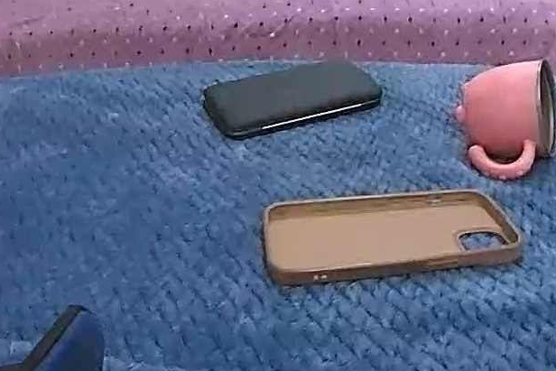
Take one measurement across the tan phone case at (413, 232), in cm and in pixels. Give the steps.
Actual size ≈ 15.3 cm
Endpoints: (261, 246), (512, 223)
Size in pixels = √((512 - 261)² + (246 - 223)²) = 252 px
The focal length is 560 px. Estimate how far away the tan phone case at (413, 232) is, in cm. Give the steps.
Distance from the camera = focal length · actual size / size in pixels = 560 · 15.3 / 252 = 34.0 cm
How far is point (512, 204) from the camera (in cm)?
36.1
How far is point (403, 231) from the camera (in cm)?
33.2
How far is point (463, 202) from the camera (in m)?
0.361
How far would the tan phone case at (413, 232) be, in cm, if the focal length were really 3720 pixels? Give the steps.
Distance from the camera = focal length · actual size / size in pixels = 3720 · 15.3 / 252 = 225.9 cm
